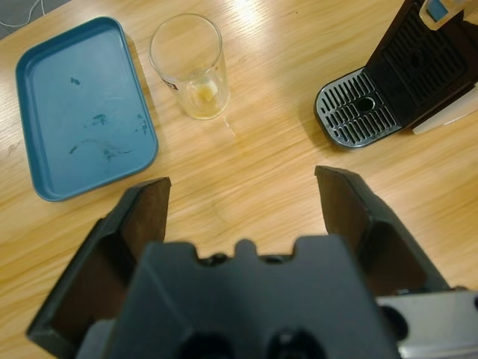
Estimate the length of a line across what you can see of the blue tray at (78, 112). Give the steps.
True size ≈ 16.8 cm
Opposite edges: (22, 127), (141, 89)
Apparent size = √((141 − 22)² + (127 − 89)²) = 125 px
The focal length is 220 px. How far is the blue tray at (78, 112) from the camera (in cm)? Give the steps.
Distance from the camera = focal length × true size ÷ apparent size = 220 × 16.8 ÷ 125 = 29.6 cm
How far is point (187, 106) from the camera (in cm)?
25.5
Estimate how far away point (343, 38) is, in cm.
28.4
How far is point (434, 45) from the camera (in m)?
0.166
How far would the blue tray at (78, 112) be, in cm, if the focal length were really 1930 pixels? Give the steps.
Distance from the camera = focal length × true size ÷ apparent size = 1930 × 16.8 ÷ 125 = 259.4 cm
